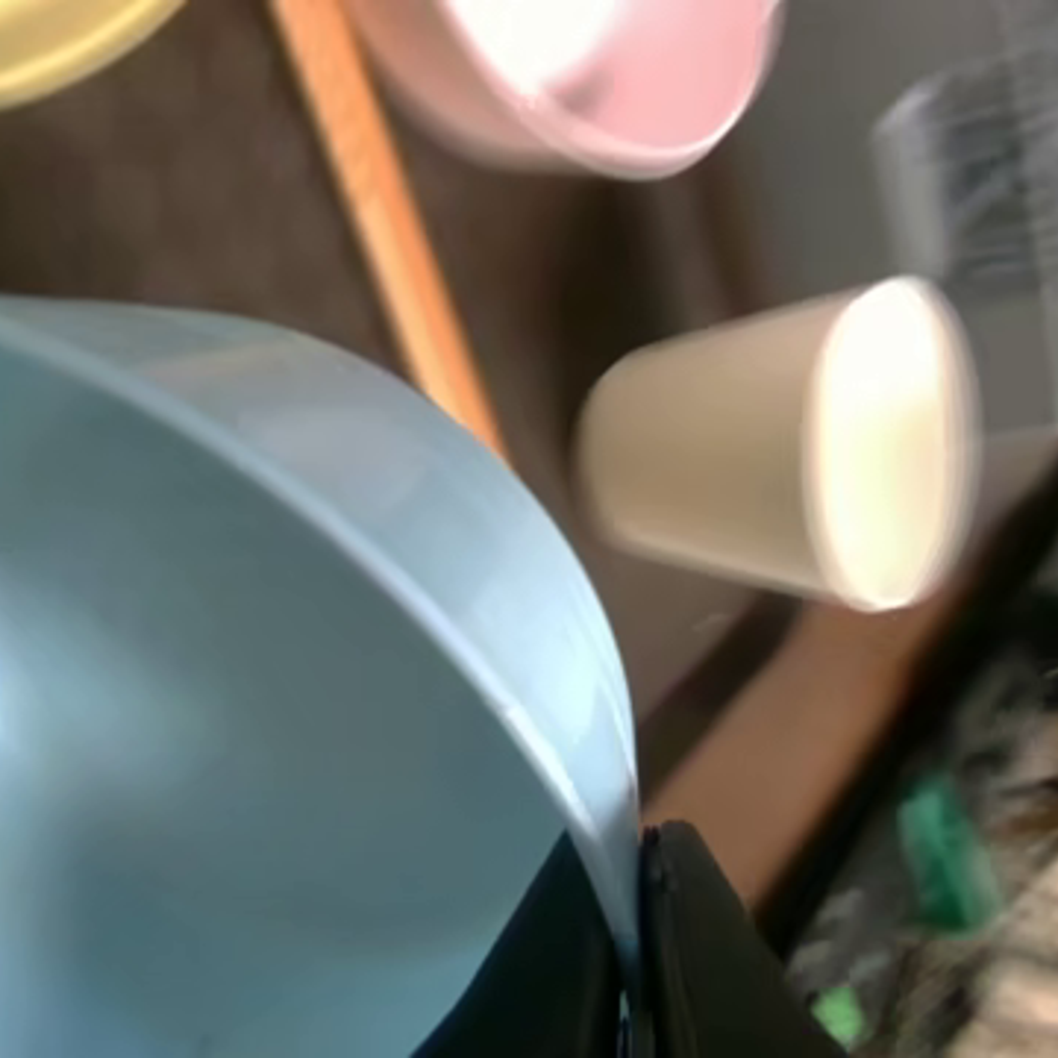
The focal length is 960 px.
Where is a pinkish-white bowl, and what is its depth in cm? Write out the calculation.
Pixel: (603, 86)
Endpoints: (398, 89), (756, 89)
Size in pixels = 756 − 398 = 358 px
Real size ≈ 8.7 cm
Depth = focal length × real size ÷ size in pixels = 960 × 8.7 ÷ 358 = 23.3 cm
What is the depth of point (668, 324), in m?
0.29
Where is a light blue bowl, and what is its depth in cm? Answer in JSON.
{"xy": [154, 730], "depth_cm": 14.5}
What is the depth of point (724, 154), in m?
0.30
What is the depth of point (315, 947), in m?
0.15
